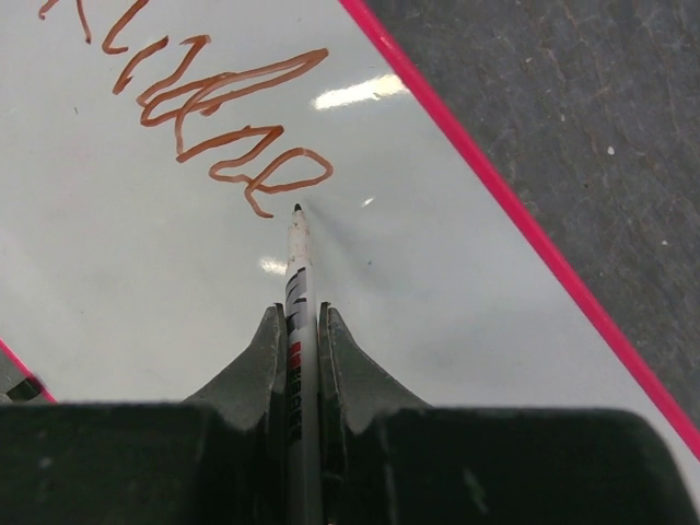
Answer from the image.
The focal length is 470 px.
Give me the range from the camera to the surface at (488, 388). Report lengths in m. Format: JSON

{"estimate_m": 0.199}

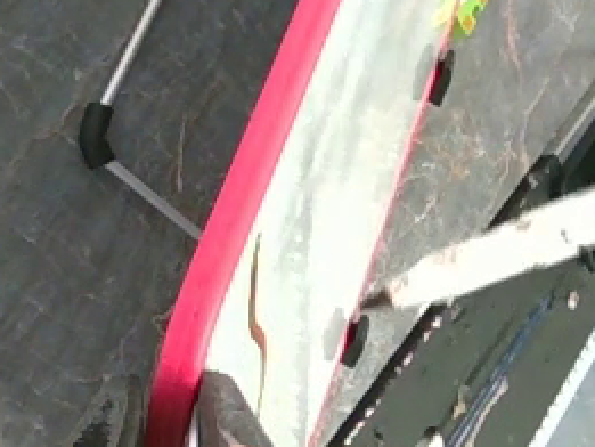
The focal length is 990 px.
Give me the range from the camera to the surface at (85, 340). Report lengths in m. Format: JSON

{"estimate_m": 0.374}

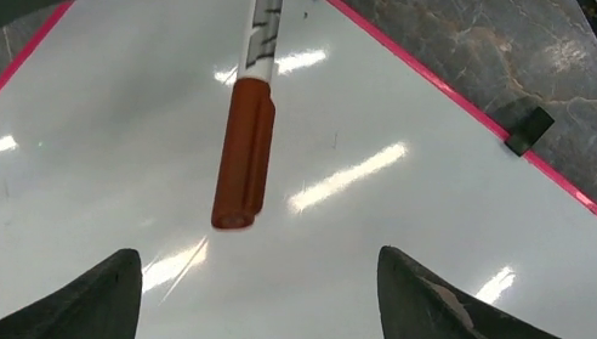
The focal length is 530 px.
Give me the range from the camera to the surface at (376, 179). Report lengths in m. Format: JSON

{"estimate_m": 0.319}

